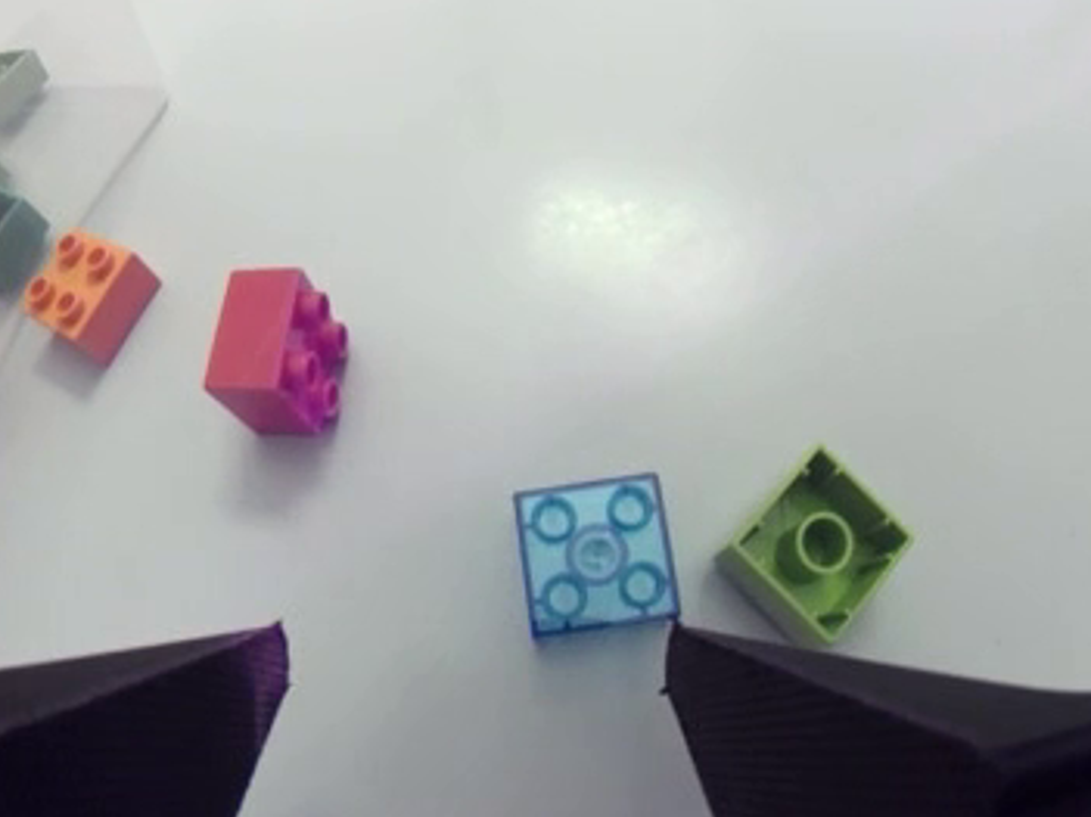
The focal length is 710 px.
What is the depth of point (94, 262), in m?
0.181
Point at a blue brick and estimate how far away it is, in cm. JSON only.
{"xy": [595, 554], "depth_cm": 14.4}
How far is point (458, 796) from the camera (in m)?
0.149
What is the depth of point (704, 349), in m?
0.173
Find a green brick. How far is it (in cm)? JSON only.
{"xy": [815, 545], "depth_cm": 14.2}
